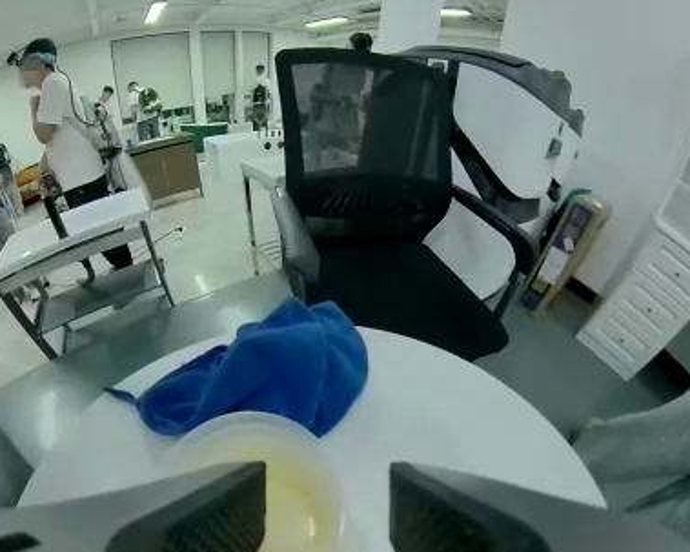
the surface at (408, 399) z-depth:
0.213 metres
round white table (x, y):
(481, 412)
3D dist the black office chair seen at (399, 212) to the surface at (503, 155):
0.351 metres
